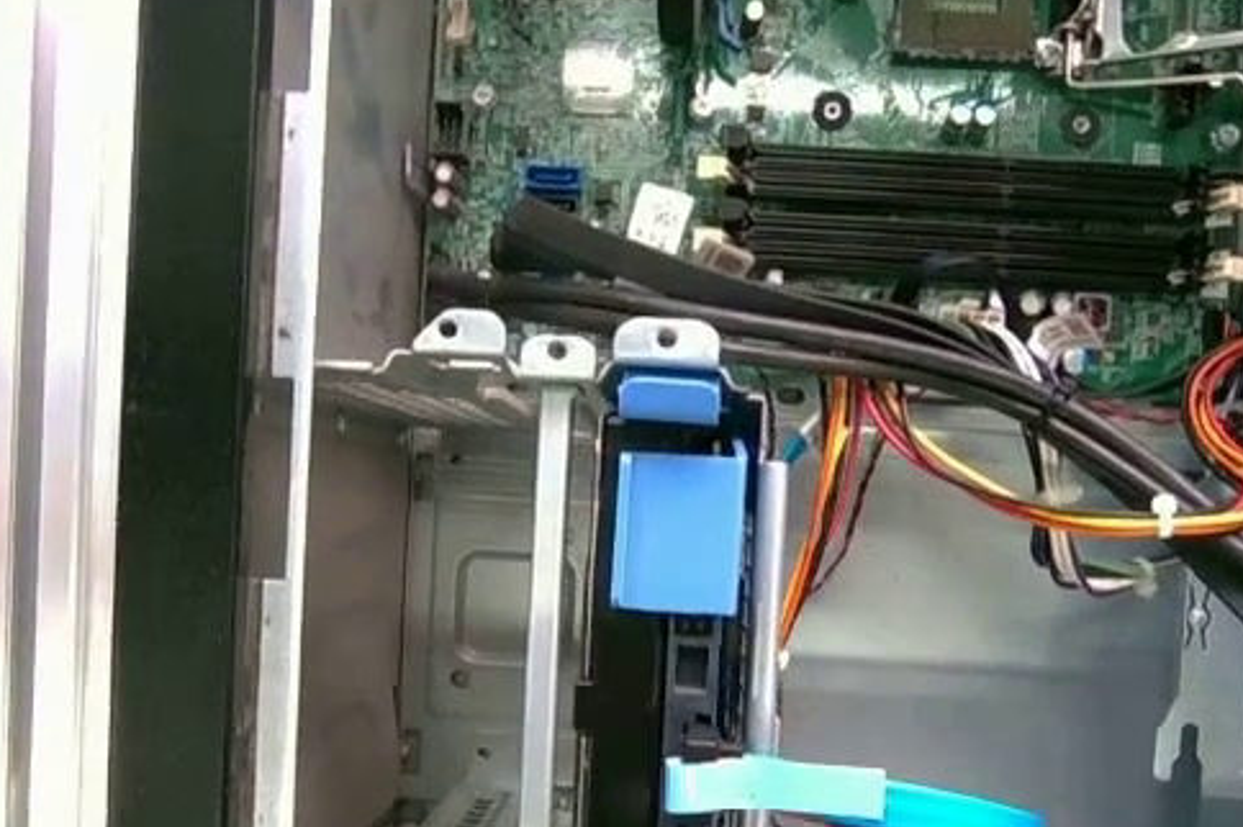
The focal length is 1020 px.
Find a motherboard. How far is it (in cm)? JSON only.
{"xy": [817, 96], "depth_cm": 30.4}
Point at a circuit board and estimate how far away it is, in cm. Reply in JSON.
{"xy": [561, 73], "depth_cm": 30.6}
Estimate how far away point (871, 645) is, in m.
0.327
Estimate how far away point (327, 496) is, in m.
0.244
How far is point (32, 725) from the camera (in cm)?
33.5
